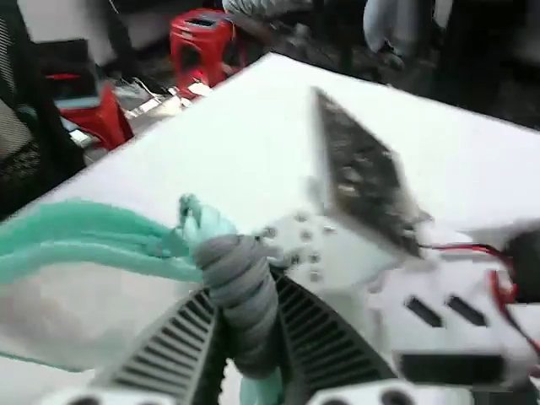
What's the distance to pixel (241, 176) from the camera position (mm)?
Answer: 468 millimetres
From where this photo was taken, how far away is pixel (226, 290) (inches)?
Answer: 4.0 inches
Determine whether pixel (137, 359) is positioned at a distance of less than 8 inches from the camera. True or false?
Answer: true
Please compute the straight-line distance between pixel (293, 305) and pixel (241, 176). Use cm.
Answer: 36.6 centimetres
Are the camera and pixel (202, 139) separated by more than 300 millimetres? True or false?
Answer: true
